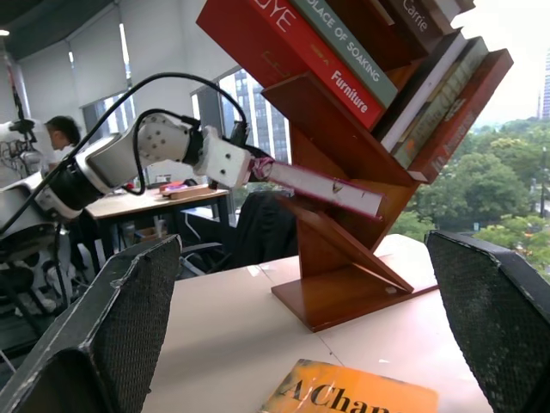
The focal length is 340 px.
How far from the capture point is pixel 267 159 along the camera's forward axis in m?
0.396

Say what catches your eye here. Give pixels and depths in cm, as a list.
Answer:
- shelved books [361, 51]: 41.1 cm

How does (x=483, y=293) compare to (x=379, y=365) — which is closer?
(x=483, y=293)

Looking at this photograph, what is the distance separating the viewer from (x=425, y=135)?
0.484m

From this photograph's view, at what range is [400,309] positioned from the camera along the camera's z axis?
0.484 metres

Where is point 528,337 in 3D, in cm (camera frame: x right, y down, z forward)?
(4.8, 2.4, 6.1)

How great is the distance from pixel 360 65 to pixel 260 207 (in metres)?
0.603

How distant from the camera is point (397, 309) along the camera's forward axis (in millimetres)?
486

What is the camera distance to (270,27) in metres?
0.367

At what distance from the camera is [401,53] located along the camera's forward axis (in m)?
0.471

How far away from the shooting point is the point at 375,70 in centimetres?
42.5

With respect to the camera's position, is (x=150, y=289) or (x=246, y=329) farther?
(x=246, y=329)

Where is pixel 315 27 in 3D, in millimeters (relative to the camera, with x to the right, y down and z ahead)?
(52, -205, 380)

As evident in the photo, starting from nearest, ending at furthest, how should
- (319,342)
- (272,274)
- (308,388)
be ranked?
1. (308,388)
2. (319,342)
3. (272,274)

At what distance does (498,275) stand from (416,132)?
1.483ft

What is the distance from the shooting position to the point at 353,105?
16.86 inches

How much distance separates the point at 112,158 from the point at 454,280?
383mm

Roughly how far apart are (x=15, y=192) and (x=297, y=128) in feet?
1.301
